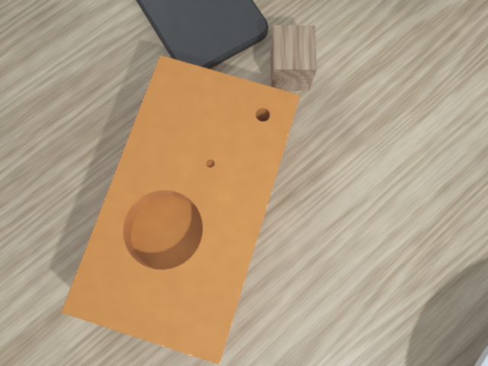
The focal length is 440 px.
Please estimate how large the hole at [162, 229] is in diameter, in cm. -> approx. 4.5cm
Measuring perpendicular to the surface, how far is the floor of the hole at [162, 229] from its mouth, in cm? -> approx. 1.8cm
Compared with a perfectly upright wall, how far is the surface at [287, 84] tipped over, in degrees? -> approx. 0 deg
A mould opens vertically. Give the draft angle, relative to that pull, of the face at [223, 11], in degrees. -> approx. 90 deg
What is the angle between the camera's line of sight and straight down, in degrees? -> approx. 13 deg
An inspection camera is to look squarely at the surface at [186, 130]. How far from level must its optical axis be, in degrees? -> approx. 90 deg
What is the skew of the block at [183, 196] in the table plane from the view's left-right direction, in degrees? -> approx. 73 deg
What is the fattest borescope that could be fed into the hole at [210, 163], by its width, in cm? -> approx. 0.5cm
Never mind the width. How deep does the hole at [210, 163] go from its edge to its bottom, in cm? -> approx. 0.3cm
